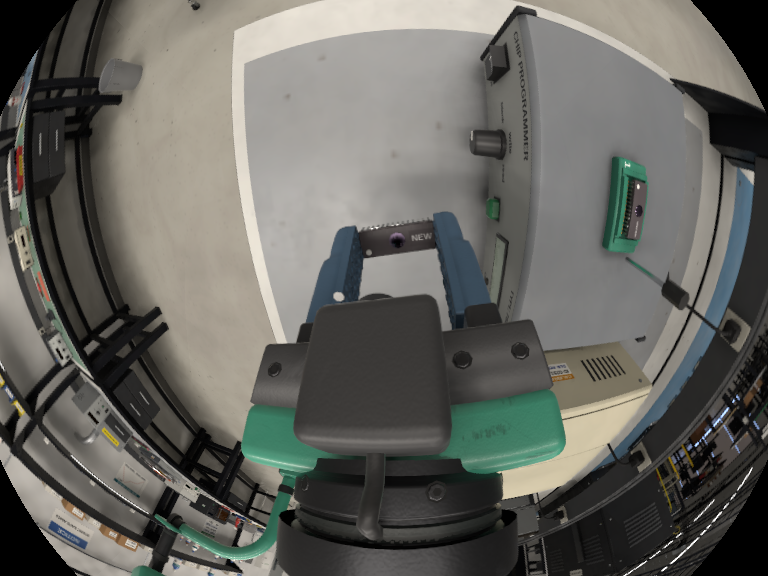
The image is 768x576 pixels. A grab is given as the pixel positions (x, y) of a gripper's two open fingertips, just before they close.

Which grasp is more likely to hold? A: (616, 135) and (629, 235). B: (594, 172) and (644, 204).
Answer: B

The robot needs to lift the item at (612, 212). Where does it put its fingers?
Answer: [[592, 198], [652, 179]]

